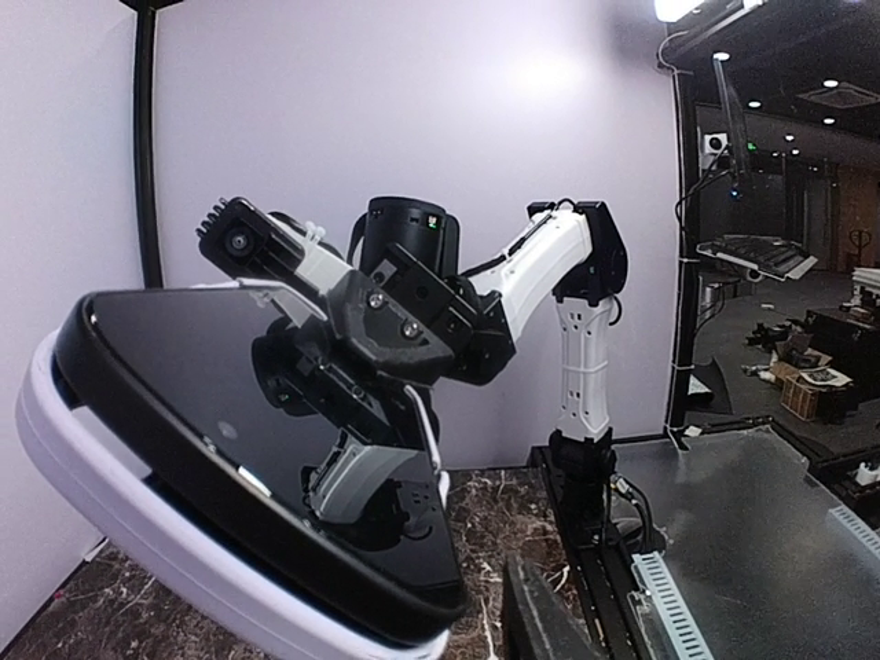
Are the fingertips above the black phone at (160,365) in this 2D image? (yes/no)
no
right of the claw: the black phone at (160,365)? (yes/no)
no
